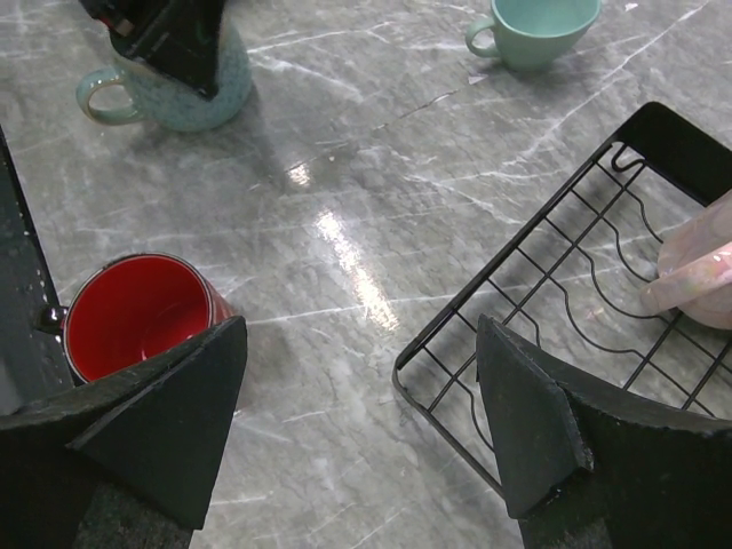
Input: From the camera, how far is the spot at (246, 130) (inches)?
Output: 16.3 inches
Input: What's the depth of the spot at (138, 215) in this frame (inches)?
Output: 15.2 inches
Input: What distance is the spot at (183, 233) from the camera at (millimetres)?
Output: 379 millimetres
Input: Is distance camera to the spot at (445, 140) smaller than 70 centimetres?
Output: yes
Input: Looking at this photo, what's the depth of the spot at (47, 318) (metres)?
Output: 0.275 metres
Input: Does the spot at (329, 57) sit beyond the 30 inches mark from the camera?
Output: no
